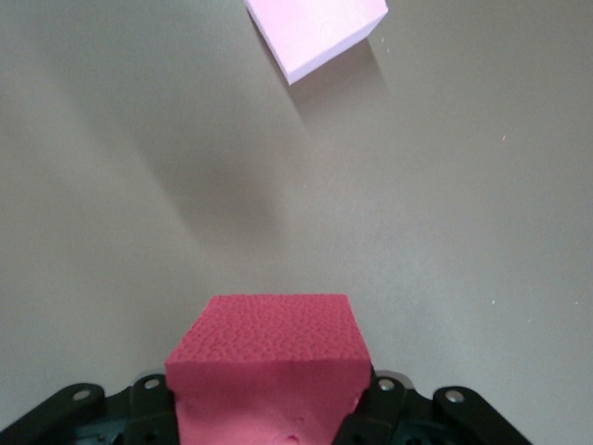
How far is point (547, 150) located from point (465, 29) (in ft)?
0.35

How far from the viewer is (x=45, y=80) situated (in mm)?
255

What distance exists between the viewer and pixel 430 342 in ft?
1.00

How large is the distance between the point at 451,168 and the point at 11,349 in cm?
38.8

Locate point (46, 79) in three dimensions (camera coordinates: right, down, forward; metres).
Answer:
(-0.174, -0.100, 0.255)

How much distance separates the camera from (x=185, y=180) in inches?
10.70

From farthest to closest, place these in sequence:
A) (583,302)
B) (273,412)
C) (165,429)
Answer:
(583,302)
(273,412)
(165,429)

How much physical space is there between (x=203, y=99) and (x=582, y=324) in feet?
1.16

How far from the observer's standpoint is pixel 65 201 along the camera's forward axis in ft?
0.91

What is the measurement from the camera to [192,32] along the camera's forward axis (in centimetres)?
24.7

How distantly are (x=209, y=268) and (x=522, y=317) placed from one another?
0.862ft

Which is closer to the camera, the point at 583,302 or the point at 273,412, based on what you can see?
the point at 273,412

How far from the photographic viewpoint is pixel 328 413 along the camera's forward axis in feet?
0.36

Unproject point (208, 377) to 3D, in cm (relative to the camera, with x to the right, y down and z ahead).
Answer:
(-2.6, 4.6, 10.8)

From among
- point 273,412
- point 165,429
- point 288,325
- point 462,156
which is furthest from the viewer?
point 462,156

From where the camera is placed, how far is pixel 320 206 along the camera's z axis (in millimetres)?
277

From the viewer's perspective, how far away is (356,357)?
0.359 feet

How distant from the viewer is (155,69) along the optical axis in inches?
9.96

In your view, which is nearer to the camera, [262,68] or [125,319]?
[262,68]

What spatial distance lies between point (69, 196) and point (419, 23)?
11.09 inches

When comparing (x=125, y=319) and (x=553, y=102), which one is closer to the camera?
(x=553, y=102)

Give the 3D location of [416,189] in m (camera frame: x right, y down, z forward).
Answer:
(0.091, -0.025, 0.273)

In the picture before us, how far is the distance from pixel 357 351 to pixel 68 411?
0.08m
